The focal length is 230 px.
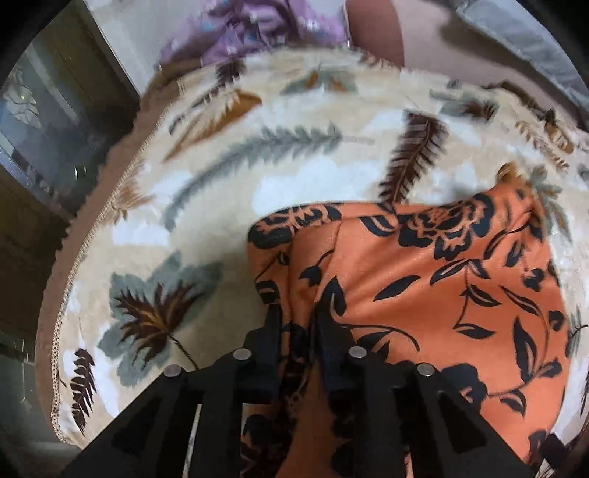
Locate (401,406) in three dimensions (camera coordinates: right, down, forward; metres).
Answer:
(0.039, 0.055, 0.059)

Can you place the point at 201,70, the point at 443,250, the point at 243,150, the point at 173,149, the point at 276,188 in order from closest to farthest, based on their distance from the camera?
the point at 443,250 → the point at 276,188 → the point at 243,150 → the point at 173,149 → the point at 201,70

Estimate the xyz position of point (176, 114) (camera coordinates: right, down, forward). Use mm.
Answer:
(-226, -268, 334)

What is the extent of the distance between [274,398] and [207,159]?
263mm

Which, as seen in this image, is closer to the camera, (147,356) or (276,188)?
(147,356)

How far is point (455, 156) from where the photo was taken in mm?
193

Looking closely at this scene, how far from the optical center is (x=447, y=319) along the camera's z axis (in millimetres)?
98

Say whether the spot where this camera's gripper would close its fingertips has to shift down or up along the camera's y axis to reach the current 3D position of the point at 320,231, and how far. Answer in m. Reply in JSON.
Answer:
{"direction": "up", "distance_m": 0.046}

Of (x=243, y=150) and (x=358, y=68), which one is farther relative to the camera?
(x=358, y=68)

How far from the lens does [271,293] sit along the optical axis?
118 mm

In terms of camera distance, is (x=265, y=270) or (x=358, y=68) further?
(x=358, y=68)

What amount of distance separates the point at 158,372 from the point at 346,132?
0.304 m

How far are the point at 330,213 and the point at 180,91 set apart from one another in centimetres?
48.4

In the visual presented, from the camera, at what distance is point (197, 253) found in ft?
0.609

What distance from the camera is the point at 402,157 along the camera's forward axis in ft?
0.661

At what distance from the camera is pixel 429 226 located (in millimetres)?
122

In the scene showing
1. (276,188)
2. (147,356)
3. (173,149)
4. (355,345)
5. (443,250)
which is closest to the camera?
(355,345)

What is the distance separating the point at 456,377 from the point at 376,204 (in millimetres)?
117

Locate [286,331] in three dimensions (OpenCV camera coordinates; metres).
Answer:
(-0.003, 0.036, 0.099)

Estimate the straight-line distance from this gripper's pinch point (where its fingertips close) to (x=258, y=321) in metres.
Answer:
0.033

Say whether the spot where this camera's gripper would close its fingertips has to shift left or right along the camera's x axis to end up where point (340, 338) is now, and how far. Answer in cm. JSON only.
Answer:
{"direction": "right", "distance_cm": 2.0}

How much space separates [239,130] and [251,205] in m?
0.128

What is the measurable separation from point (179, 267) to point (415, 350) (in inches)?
7.43

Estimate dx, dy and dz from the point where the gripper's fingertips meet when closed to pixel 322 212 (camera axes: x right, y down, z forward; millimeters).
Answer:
(19, -59, 7)

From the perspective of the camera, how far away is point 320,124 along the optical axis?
240mm

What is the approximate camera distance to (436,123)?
217mm

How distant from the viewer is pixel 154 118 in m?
0.342
